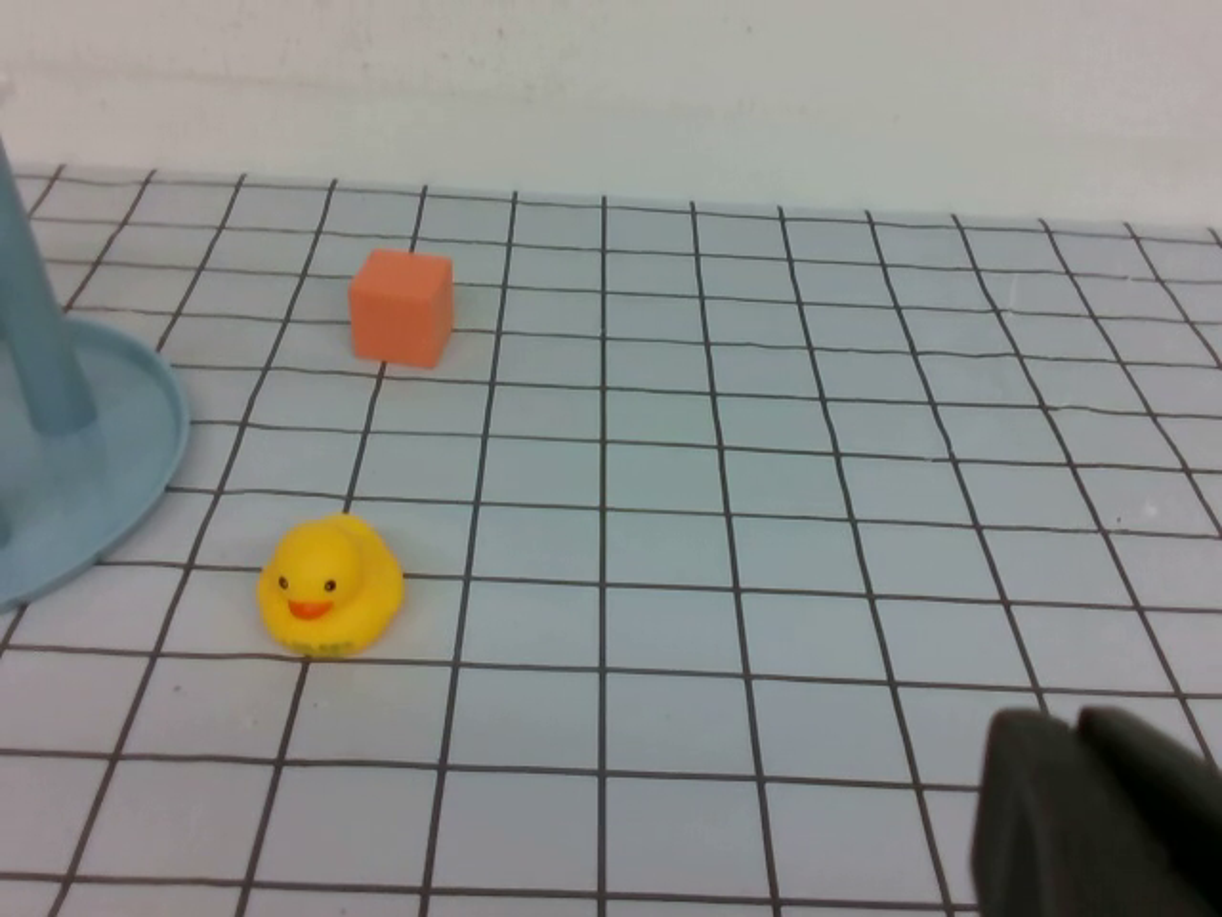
If this photo were flipped upside down, would the orange block at 401,297 appear above the yellow duck?
=> no
With y growing downward, would a filter keeping objects whose y is greater than the y of the orange block at 401,297 keep the yellow duck?
=> yes
Someone directly behind the camera, looking where it looks, wants to face the yellow duck. Should they turn left or right?
=> left
